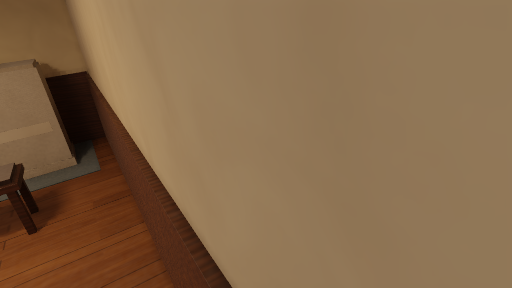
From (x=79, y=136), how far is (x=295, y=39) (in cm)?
478.9

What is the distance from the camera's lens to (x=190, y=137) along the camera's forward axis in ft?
2.308

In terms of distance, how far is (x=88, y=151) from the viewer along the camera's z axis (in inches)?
158.30

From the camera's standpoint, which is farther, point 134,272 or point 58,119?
point 58,119

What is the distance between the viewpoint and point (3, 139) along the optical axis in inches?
126.62

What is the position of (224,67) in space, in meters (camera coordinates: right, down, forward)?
(-0.046, -0.113, 0.434)

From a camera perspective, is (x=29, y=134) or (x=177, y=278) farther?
(x=29, y=134)

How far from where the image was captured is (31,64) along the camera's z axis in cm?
314.9

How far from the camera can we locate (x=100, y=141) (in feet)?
14.257

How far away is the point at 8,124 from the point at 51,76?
38.54 inches

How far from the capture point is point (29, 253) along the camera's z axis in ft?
7.729

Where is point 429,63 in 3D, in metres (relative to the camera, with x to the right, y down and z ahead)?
(0.109, -0.051, 0.186)

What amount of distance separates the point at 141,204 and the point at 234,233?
5.918ft

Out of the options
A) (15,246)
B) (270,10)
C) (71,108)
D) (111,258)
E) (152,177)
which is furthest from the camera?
(71,108)

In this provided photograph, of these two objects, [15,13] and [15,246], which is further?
[15,13]

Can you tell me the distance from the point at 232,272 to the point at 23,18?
4.351 metres

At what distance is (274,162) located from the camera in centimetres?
39.3

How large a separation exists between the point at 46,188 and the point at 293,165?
376.4 centimetres

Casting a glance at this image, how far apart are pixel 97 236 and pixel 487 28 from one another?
2.851 metres

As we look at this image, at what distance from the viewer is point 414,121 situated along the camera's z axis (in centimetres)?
20.6

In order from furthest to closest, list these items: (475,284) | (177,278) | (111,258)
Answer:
1. (111,258)
2. (177,278)
3. (475,284)

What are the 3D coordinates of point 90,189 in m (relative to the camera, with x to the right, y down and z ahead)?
(-1.768, 0.486, 3.153)

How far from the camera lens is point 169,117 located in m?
0.823
